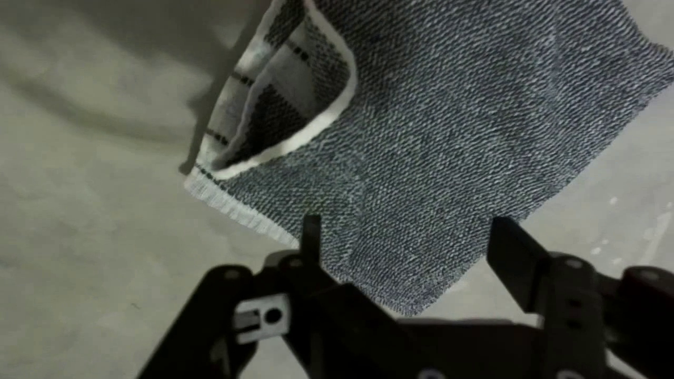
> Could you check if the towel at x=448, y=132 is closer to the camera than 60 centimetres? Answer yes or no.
Yes.
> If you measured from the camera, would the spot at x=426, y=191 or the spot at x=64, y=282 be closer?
The spot at x=426, y=191.
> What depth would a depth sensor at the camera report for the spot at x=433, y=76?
23.1 centimetres.
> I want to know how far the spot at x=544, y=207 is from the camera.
31.7 centimetres.
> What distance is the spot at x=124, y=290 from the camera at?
32.2 centimetres.
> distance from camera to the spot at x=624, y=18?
23.2 centimetres.
